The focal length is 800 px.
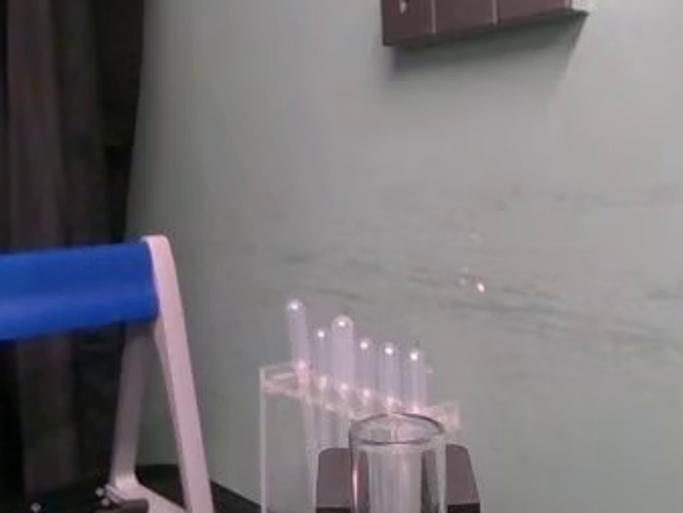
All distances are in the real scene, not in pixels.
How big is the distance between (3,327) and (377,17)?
0.60 m

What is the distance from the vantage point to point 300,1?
1.12 metres

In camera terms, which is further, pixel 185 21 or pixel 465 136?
pixel 185 21

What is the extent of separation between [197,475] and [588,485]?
403 millimetres

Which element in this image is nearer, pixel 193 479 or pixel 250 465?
pixel 193 479

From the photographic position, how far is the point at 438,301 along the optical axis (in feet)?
3.21

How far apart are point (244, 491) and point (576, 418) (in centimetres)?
67.7

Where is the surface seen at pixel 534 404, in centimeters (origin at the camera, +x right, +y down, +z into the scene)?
(21.0, 16.0, 88.5)

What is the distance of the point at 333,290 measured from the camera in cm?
112.6

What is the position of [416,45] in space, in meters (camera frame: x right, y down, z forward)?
(0.092, -0.258, 0.958)

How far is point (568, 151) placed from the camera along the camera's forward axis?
2.687 feet

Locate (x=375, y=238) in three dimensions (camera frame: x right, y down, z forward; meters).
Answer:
(0.045, -0.025, 1.050)

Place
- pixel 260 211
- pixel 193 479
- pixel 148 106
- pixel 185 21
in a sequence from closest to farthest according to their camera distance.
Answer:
1. pixel 193 479
2. pixel 260 211
3. pixel 185 21
4. pixel 148 106

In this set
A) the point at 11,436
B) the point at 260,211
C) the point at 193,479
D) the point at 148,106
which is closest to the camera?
the point at 193,479

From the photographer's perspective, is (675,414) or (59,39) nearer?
(675,414)

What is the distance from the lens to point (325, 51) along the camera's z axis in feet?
3.58

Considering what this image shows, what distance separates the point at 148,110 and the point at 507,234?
2.744 feet

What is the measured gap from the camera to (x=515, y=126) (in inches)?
34.02

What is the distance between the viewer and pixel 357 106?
41.39 inches

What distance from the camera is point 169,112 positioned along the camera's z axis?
142.4 centimetres

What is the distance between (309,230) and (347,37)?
0.28 m

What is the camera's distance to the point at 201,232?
137.6 centimetres

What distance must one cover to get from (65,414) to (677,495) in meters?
0.70
